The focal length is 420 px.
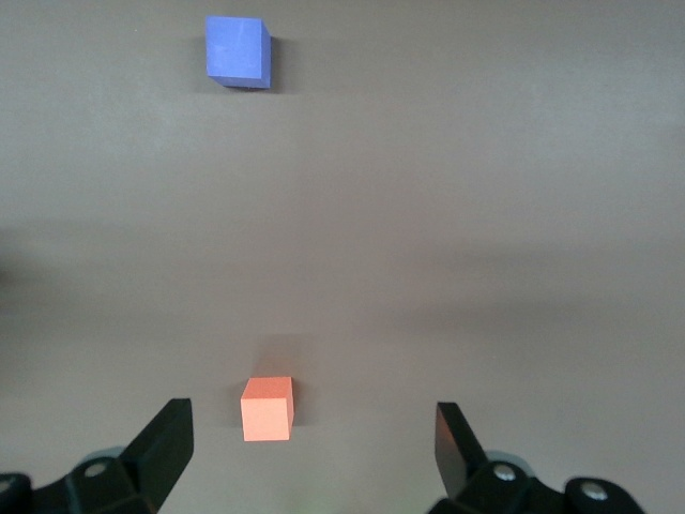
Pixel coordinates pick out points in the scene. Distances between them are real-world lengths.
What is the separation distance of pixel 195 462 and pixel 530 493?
2.099ft

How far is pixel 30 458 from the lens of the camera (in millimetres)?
615

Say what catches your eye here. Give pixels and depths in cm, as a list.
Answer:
- purple block (236, 51): 44.0 cm
- orange block (265, 407): 54.1 cm

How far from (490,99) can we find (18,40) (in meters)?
0.571

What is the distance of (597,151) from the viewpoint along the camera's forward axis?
53.0 cm

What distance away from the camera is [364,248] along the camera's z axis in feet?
1.814

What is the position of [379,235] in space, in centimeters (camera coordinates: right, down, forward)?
(4.5, -3.1, 54.9)

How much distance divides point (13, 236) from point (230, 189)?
29.5cm

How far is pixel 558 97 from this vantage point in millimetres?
514

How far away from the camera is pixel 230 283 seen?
560mm

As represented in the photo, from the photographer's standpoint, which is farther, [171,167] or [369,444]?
[369,444]

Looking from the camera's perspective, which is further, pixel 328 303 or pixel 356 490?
pixel 356 490

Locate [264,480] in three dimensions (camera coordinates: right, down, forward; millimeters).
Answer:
(-124, 341, 633)

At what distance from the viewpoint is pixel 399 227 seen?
1.796 ft

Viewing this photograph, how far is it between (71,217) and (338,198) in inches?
13.77

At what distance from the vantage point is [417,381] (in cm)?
59.9

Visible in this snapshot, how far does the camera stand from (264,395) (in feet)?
1.801

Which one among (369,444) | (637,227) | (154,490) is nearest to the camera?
(154,490)
